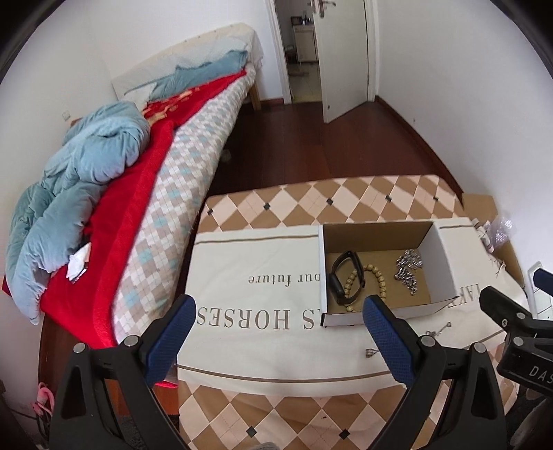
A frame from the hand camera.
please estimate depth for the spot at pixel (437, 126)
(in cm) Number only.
90.2
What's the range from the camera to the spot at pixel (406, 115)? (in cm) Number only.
123.0
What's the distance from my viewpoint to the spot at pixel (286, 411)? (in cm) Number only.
20.1
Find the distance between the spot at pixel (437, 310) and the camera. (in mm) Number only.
223
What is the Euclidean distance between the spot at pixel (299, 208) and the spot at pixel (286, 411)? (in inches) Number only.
13.1
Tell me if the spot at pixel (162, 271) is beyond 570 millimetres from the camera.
no
